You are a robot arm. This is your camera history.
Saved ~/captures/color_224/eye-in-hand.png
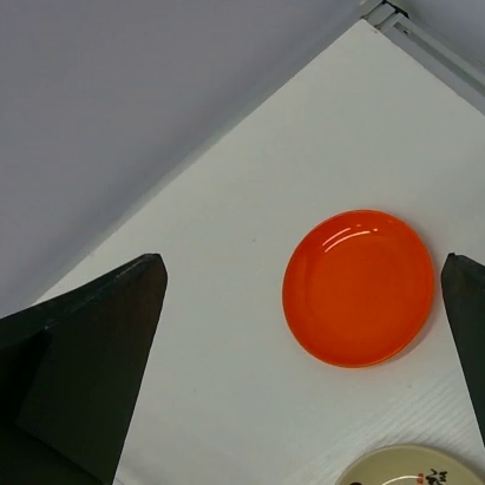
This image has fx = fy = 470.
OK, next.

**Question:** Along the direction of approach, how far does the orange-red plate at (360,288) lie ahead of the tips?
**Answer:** Approx. 14.6 cm

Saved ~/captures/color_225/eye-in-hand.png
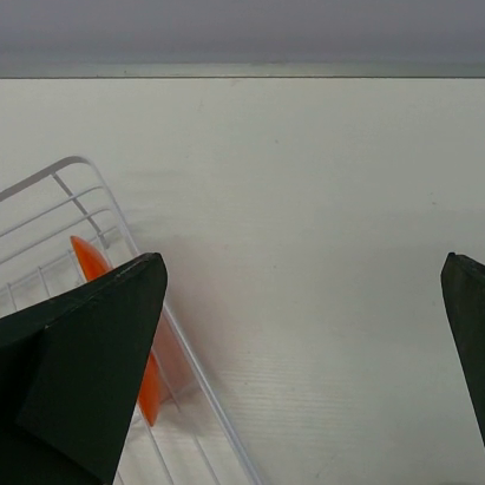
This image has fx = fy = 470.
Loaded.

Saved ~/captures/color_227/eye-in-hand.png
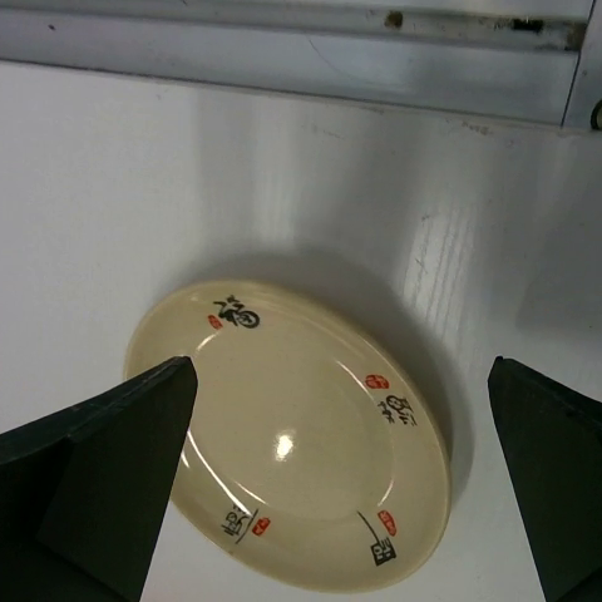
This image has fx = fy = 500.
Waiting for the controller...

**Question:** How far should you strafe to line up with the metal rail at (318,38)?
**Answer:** Left: 0.8 cm

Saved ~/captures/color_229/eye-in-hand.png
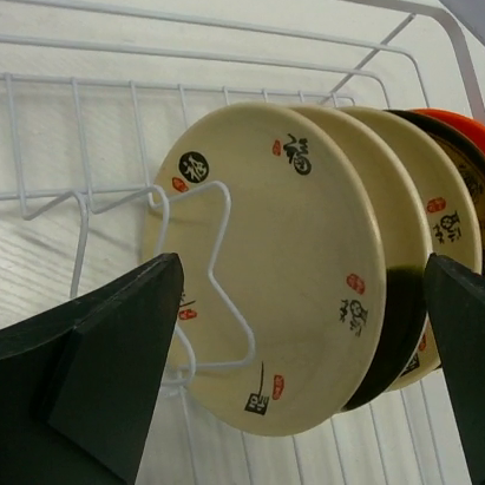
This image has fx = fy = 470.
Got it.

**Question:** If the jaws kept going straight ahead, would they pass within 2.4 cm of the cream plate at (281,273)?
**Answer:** No

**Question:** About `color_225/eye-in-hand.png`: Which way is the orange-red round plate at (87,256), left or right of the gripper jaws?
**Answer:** Left

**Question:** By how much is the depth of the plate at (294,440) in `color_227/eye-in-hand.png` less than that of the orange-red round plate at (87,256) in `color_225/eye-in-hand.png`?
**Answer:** 10.4 cm

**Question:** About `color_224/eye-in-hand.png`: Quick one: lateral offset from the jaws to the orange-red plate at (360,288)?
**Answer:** Right: 5.6 cm

